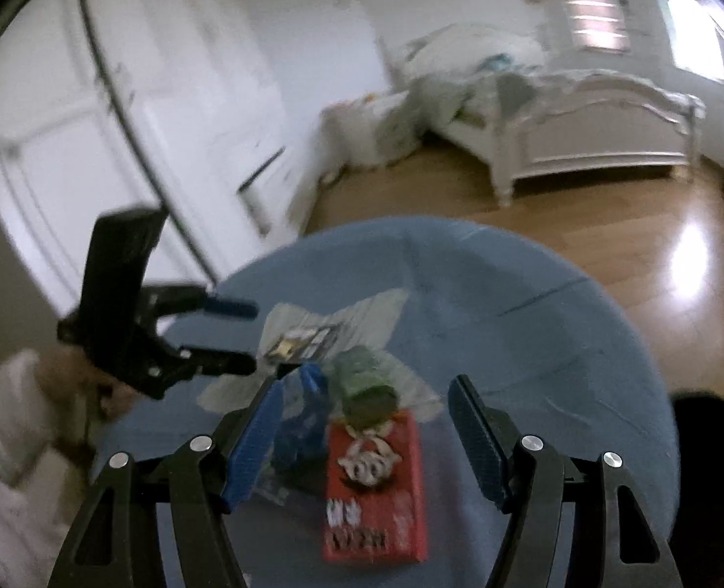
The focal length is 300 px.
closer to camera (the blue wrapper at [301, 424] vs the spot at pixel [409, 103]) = the blue wrapper at [301, 424]
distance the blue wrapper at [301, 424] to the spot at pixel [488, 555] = 14.0 centimetres
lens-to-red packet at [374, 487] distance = 13.1 centimetres
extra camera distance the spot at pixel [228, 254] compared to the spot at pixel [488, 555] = 78.5 centimetres
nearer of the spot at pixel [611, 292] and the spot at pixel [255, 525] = the spot at pixel [255, 525]
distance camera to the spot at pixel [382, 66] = 240.7 centimetres
